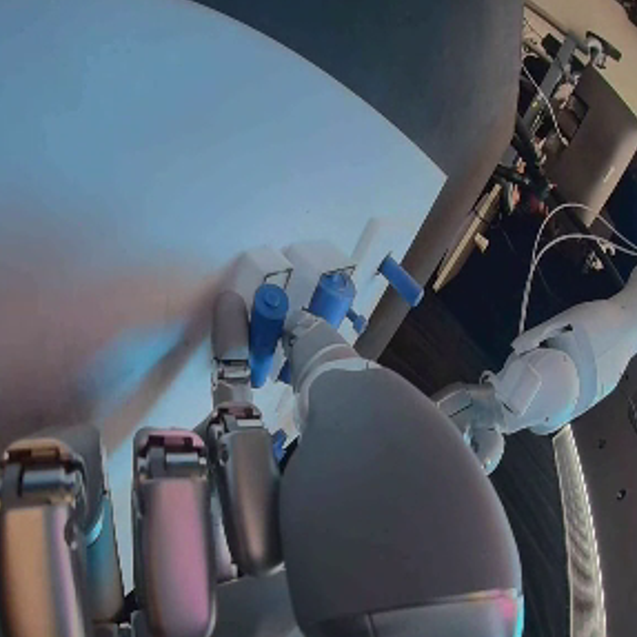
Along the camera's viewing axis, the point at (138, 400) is 108 mm out.
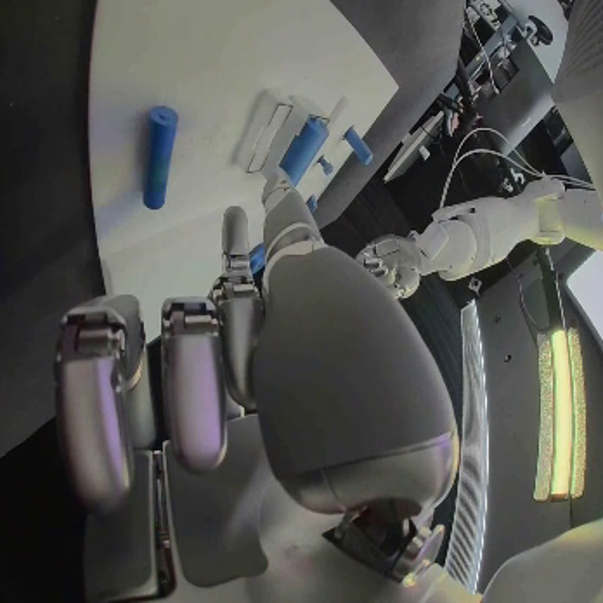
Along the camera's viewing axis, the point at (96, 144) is 69 mm out.
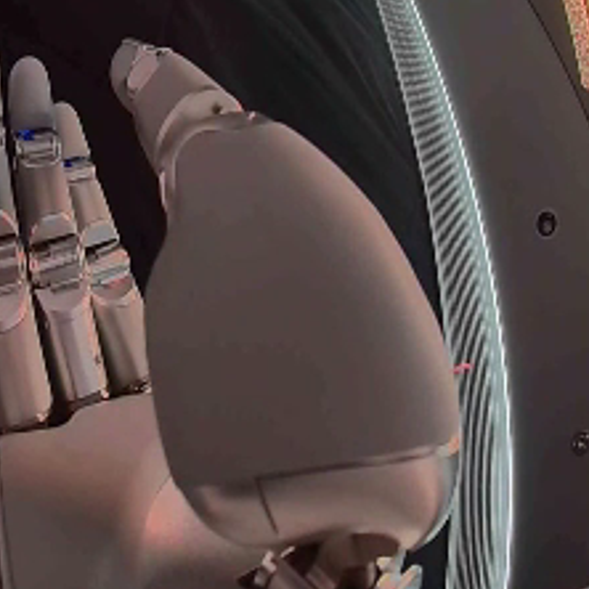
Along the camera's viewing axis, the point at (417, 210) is 1826 mm out.
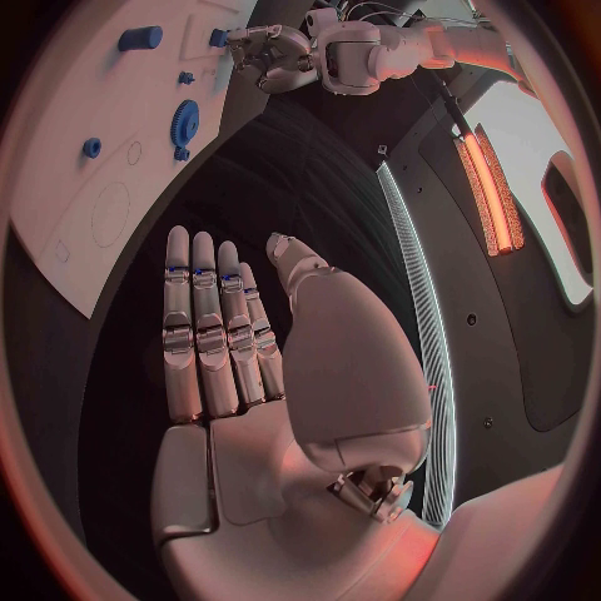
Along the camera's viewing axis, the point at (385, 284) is 1290 mm out.
